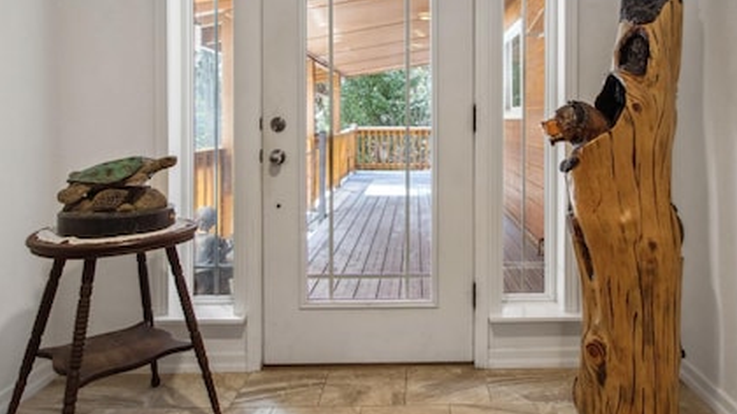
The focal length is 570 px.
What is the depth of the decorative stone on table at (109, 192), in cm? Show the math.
Edge pixels: (57, 214), (175, 214)
Physical size ≈ 37.7 cm
Size in pixels = 175 - 57 = 118 px
Distance = focal length × physical size / size in pixels = 570 × 37.7 / 118 = 182.1 cm
